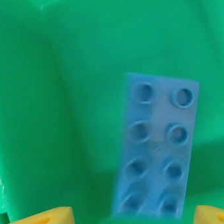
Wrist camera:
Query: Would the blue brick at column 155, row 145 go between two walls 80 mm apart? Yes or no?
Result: Yes
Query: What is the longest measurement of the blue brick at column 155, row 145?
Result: 71 mm
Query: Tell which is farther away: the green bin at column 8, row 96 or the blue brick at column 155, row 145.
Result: The blue brick
